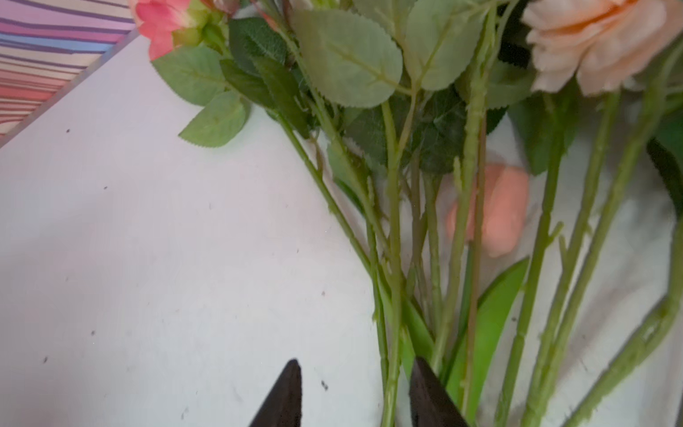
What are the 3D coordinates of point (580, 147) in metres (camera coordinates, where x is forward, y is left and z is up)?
(0.150, -0.124, 0.032)

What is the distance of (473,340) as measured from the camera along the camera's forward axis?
0.14 m

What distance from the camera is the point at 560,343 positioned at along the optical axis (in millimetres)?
132

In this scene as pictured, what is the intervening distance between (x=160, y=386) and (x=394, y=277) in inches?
7.59

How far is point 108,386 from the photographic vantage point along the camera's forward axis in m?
0.24

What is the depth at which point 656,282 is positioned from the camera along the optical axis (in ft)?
0.44

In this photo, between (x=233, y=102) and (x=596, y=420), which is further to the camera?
(x=233, y=102)

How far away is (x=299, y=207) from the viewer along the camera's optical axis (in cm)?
20.2

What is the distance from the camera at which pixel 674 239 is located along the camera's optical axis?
0.13 m

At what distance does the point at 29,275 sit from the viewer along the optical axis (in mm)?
290

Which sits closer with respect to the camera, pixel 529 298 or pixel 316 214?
pixel 529 298

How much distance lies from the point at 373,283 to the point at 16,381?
0.34 metres

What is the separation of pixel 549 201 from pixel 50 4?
1.371 feet

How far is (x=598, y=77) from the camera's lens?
0.11 m

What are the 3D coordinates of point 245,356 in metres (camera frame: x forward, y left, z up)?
(0.204, 0.063, -0.089)

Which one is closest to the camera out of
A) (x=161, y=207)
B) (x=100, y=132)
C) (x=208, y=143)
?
(x=208, y=143)

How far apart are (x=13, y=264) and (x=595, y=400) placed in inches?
18.32

